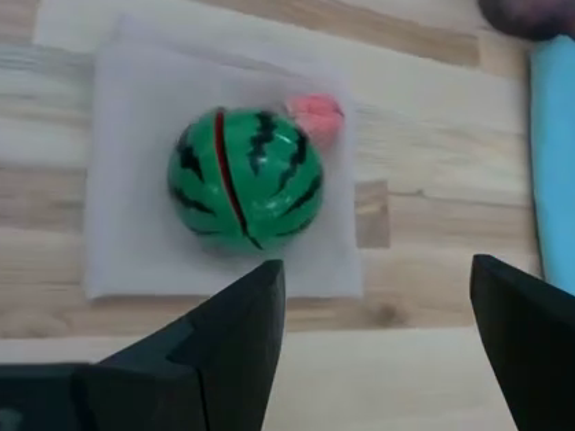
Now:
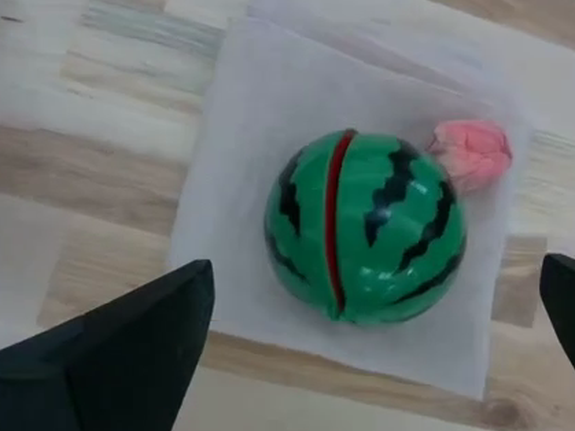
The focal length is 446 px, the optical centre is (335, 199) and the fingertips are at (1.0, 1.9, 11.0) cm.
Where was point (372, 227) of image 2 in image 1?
[255, 164]
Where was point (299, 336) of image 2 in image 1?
[213, 281]
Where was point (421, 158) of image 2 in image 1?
[279, 116]
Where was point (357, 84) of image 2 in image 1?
[217, 81]
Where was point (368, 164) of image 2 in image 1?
[241, 126]
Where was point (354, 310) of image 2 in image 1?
[254, 230]
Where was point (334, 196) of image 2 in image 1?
[222, 147]
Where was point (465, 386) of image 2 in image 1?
[346, 287]
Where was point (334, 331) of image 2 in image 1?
[240, 273]
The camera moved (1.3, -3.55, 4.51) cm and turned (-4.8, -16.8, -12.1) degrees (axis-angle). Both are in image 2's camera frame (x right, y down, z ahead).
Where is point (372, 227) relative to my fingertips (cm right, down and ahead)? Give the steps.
Match in image 1: (255, 164)
Lens distortion: small
Without the rotation = (255, 164) rotated by (4.8, 16.8, 12.1) degrees = (399, 124)
Parallax in y = 124 - 227 = -103 px
Pixels from centre = 124 - 199 = -75 px
Depth = (focal length × move down - pixels from centre × move ahead) / parallax = (446 × (-3.55) - (-75) × 4.51) / (-103) = (-1583.3 - (-338.25)) / (-103) = -1245.05 / (-103) = 12.1 cm
Right of the camera = (x - centre x) × depth / focal length = (372 - 335) × 12.1 / 446 = 1.0 cm
Down from the camera = (y - centre y) × depth / focal length = (227 - 199) × 12.1 / 446 = 0.8 cm
Offset = (right, down, depth) - fingertips = (1.0, 0.8, 12.1) - (1.0, 1.9, 11.0) = (0.0, -1.1, 1.1) cm
Between the fingers? maybe
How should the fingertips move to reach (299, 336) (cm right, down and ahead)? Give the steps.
Match in image 1: (213, 281)
Lens distortion: small
Without the rotation = (213, 281) rotated by (4.8, 16.8, 12.1) degrees = (337, 228)
Parallax in y = 228 - 336 = -108 px
Pixels from centre = 228 - 199 = 29 px
Depth = (focal length × move down - pixels from centre × move ahead) / parallax = (446 × (-3.55) - 29 × 4.51) / (-108) = (-1583.3 - 130.79) / (-108) = -1714.09 / (-108) = 15.9 cm
Right of the camera = (x - centre x) × depth / focal length = (299 - 335) × 15.9 / 446 = -1.3 cm
Down from the camera = (y - centre y) × depth / focal length = (336 - 199) × 15.9 / 446 = 4.9 cm
Offset = (right, down, depth) - fingertips = (-1.3, 4.9, 15.9) - (1.0, 1.9, 11.0) = (-2.3, 3.0, 4.9) cm
Between the fingers? no
